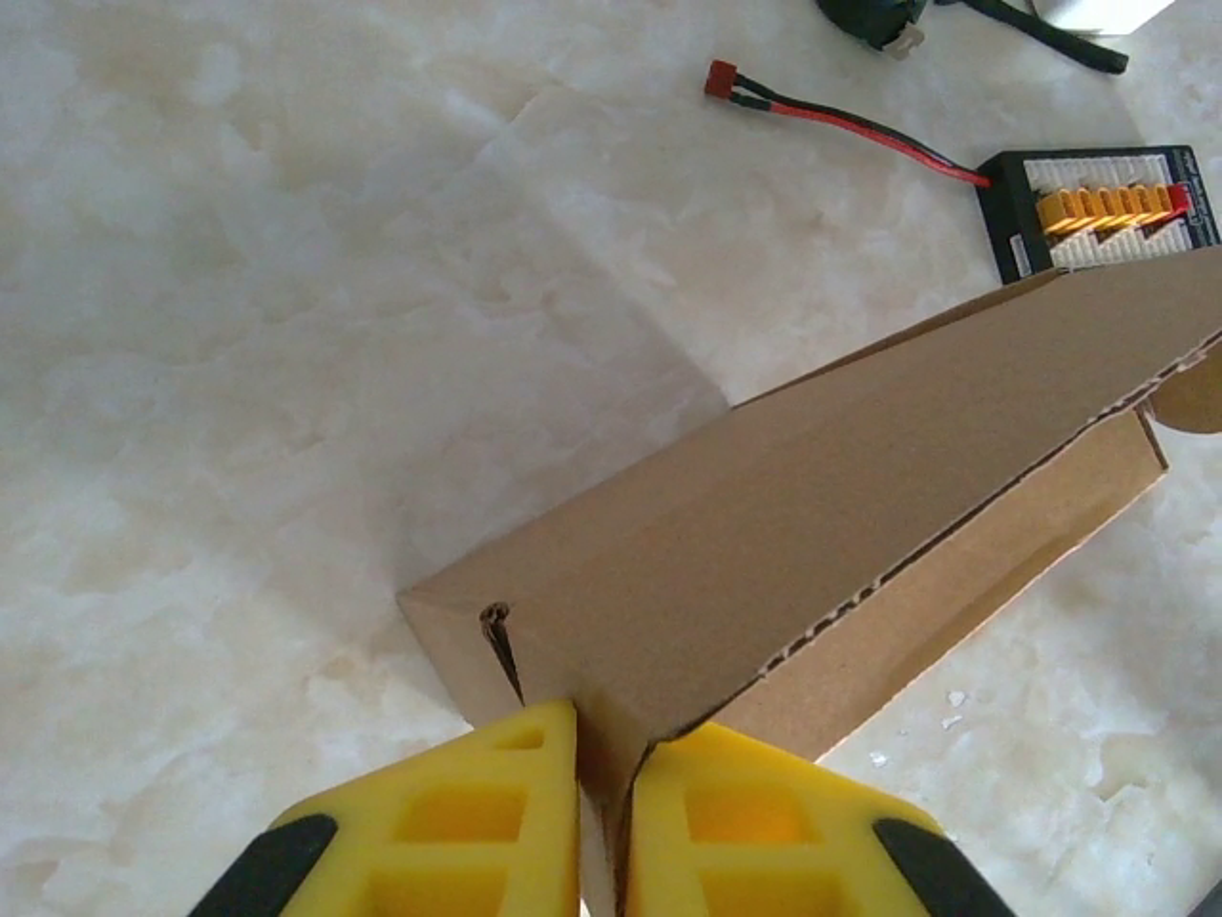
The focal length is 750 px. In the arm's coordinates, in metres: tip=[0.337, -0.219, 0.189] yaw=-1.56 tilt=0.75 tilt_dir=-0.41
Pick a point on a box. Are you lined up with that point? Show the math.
Box: pixel (800, 516)
Going straight down, the gripper lands at: (423, 670)
Gap right in the picture ≈ 0.027 m
Gap up in the picture ≈ 0.029 m
Picture right, in the arm's axes = (cos(yaw), sin(yaw)) = (cos(-1.56), sin(-1.56)) = (0.011, -1.000)
Picture up, in the arm's axes = (-sin(yaw), cos(yaw)) = (1.000, 0.011)
Move = gap right * picture right + gap up * picture up = 0.027 * (0.011, -1.000) + 0.029 * (1.000, 0.011) = (0.029, -0.027) m
Goal = tip + move = (0.337, -0.219) + (0.029, -0.027) = (0.366, -0.246) m
Distance to move = sqrt(0.029^2 + (-0.027)^2) = 0.040 m
Lined up (within 0.02 m)? 0.040 >= 0.02, so no
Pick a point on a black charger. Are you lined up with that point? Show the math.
Black charger: pixel (1098, 201)
Going straight down, the gripper lands at: (423, 670)
Gap right in the picture ≈ 0.309 m
Gap up in the picture ≈ 0.219 m
Picture right, in the arm's axes = (cos(yaw), sin(yaw)) = (cos(-1.56), sin(-1.56)) = (0.011, -1.000)
Picture up, in the arm's axes = (-sin(yaw), cos(yaw)) = (1.000, 0.011)
Move = gap right * picture right + gap up * picture up = 0.309 * (0.011, -1.000) + 0.219 * (1.000, 0.011) = (0.222, -0.307) m
Goal = tip + move = (0.337, -0.219) + (0.222, -0.307) = (0.559, -0.526) m
Distance to move = sqrt(0.222^2 + (-0.307)^2) = 0.379 m
Lined up (within 0.02 m)? 0.379 >= 0.02, so no
